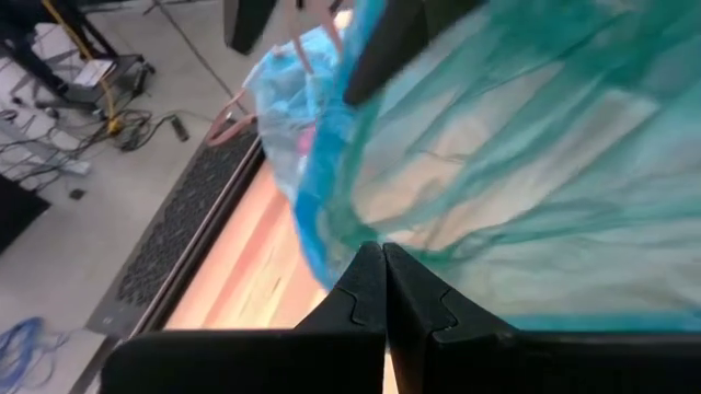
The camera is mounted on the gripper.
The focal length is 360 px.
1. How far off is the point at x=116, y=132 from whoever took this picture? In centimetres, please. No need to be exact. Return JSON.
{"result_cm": 224}
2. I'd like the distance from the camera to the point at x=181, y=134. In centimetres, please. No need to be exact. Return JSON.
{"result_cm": 205}
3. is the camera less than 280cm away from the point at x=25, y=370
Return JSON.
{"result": true}
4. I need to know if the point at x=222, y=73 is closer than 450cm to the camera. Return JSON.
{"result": true}
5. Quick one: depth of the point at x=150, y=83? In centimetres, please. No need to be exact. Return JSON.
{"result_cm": 253}
